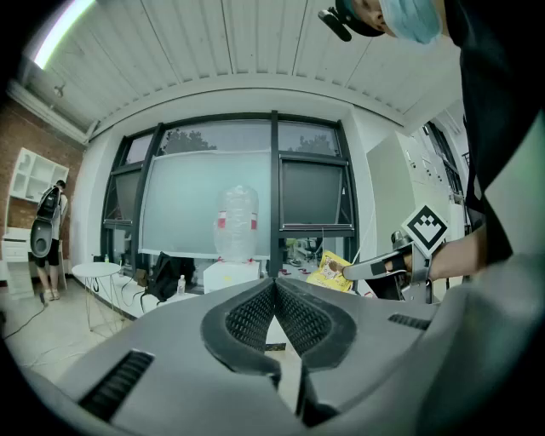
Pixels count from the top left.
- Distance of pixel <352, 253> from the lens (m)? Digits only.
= 1.36
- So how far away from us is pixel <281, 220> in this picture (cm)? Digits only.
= 132
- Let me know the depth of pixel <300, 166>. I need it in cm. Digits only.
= 146
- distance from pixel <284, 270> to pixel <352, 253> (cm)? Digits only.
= 89
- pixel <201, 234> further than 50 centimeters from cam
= Yes.
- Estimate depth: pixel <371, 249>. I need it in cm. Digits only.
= 108
